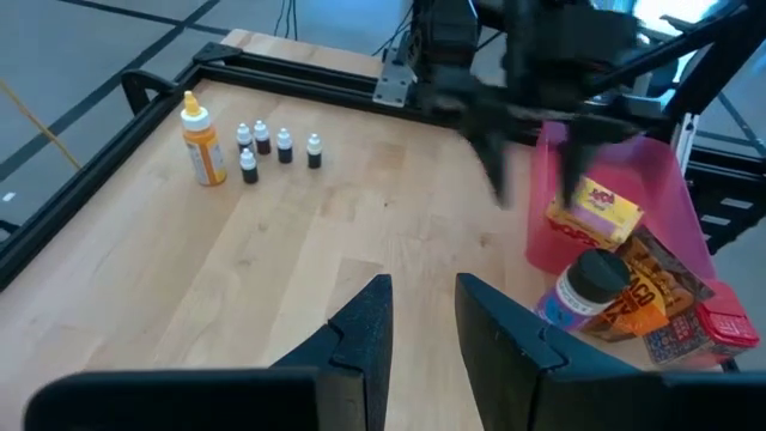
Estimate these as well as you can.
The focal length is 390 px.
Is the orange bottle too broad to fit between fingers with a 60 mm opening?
nope
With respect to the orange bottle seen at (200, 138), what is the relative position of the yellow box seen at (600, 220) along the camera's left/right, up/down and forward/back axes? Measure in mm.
409 mm to the right / 90 mm down / 54 mm back
